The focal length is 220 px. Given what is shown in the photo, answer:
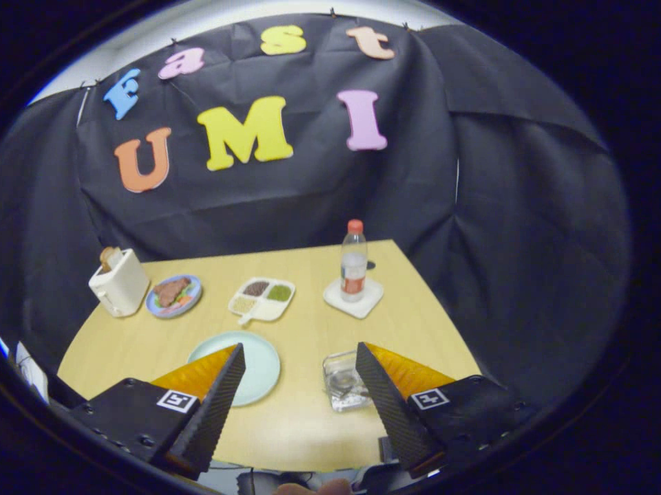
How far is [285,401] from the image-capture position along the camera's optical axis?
29.6 centimetres

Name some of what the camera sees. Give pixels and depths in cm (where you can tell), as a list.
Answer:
- white toaster (119, 282): 40.5 cm
- small blue-rimmed plate (173, 295): 52.6 cm
- divided white dish (261, 299): 55.4 cm
- table (299, 419)
- clear bottle (353, 261)
- person (335, 488)

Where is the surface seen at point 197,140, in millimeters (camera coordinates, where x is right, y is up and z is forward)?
(-506, 495, 657)

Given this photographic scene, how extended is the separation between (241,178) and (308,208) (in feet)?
1.004

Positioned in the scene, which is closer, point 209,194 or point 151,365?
point 151,365

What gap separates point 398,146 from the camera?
808 millimetres

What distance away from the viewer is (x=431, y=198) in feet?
2.957

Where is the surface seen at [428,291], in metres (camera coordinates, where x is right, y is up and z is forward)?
(0.277, -0.136, 0.568)

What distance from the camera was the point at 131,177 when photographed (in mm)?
637

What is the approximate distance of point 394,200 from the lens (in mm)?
917

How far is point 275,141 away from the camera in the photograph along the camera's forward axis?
0.733 metres

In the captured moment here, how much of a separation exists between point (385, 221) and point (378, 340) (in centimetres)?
65.6

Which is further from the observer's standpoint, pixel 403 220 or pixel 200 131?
pixel 403 220

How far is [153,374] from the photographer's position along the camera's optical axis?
11.38 inches

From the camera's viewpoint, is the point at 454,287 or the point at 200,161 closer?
the point at 200,161

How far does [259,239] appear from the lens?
912 millimetres

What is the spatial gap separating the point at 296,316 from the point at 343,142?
2.369 ft

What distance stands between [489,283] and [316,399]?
2.780 ft
